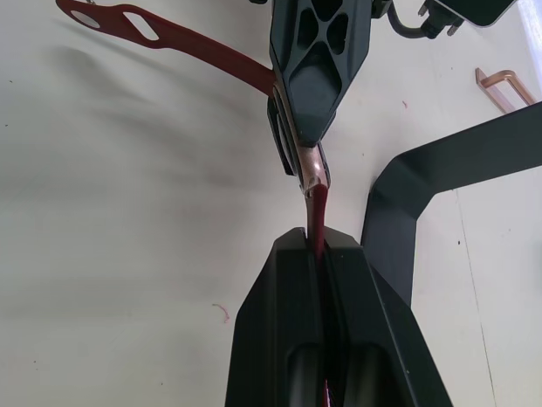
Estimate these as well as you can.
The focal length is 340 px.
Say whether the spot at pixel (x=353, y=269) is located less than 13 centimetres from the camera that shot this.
Yep
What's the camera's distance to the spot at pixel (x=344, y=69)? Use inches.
3.5 inches
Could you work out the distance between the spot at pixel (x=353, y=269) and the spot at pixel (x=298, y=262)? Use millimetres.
11 millimetres
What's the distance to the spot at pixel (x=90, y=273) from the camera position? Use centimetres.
12.3 centimetres
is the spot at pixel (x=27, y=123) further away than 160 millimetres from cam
Nope
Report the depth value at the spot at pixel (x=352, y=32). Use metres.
0.090 metres
